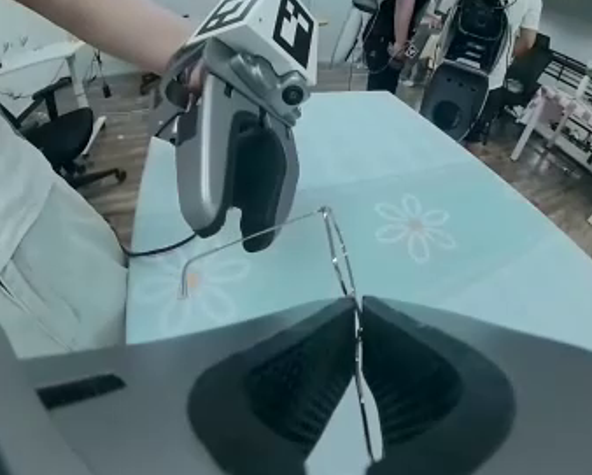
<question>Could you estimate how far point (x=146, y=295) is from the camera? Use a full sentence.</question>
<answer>Looking through the camera, point (x=146, y=295) is about 14.5 inches away.</answer>
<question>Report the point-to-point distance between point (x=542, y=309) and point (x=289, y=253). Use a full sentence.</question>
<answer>The actual distance between point (x=542, y=309) and point (x=289, y=253) is close to 16.5 inches.</answer>
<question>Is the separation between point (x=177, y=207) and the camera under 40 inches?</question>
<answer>yes</answer>
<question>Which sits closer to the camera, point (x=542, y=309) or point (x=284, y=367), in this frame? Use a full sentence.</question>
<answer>Measured from the camera, the closer of point (x=542, y=309) and point (x=284, y=367) is point (x=284, y=367).</answer>
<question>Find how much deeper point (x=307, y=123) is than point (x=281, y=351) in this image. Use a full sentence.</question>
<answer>Compared with point (x=281, y=351), point (x=307, y=123) is farther from the lens by 22.9 inches.</answer>
